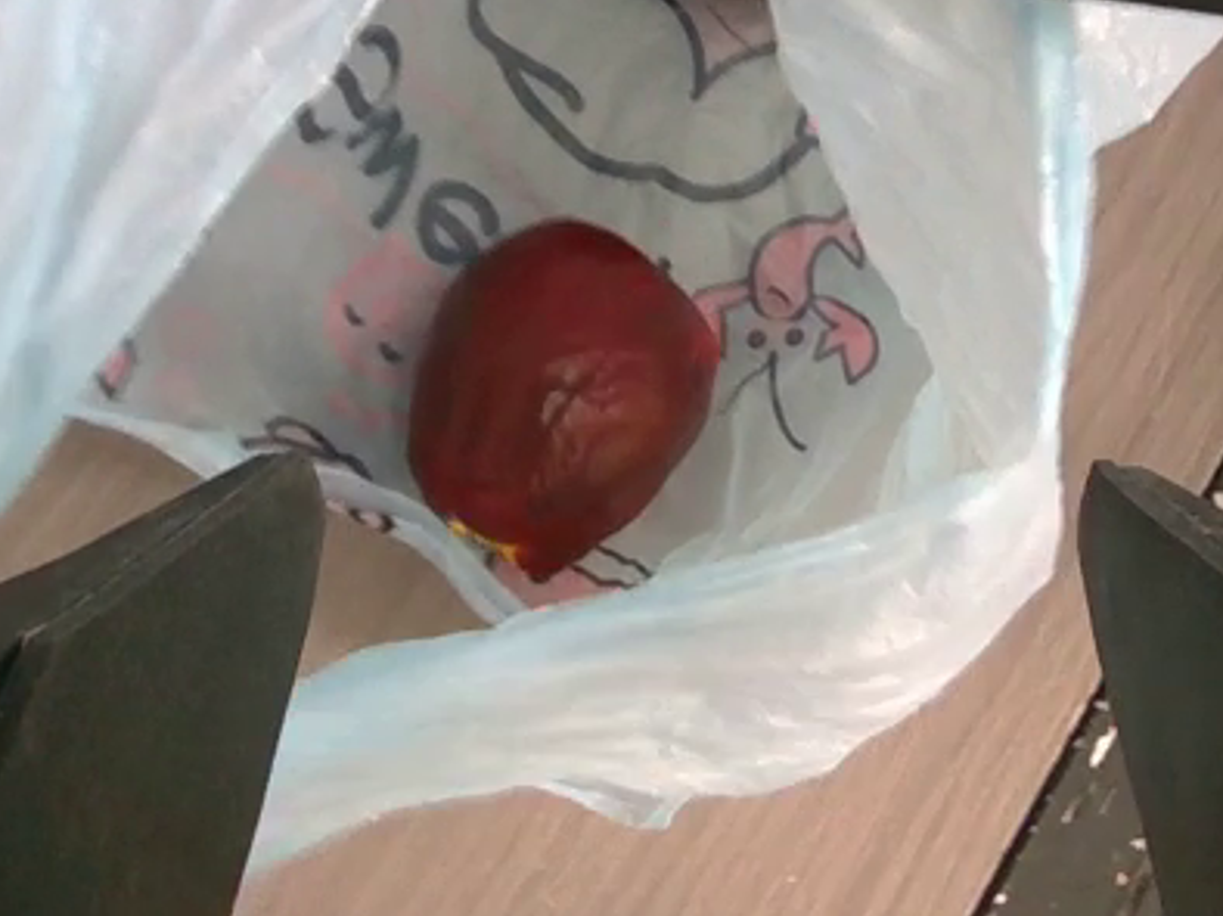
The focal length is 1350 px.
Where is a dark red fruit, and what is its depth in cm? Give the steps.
Pixel: (560, 392)
Endpoints: (461, 526), (648, 255)
Size in pixels = √((648 − 461)² + (526 − 255)²) = 329 px
Physical size ≈ 8.1 cm
Distance from the camera = focal length × physical size / size in pixels = 1350 × 8.1 / 329 = 33.2 cm
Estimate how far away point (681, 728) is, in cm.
20.7
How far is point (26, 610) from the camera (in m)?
0.096
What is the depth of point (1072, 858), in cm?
42.7
